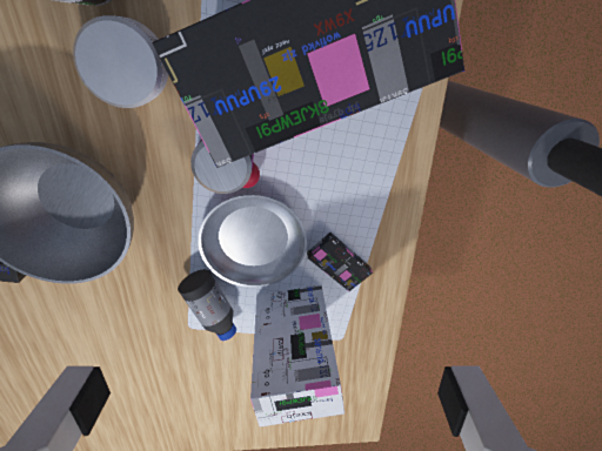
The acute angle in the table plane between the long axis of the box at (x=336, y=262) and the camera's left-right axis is 45 deg.
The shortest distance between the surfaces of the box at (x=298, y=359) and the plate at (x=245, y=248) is 29 mm.
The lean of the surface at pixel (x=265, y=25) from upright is 90 deg.
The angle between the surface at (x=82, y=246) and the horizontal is 47 deg.
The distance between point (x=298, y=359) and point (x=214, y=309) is 143 mm.
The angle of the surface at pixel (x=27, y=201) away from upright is 49 deg.
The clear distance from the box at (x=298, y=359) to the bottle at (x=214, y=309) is 36 mm.
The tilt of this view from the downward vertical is 29 deg.
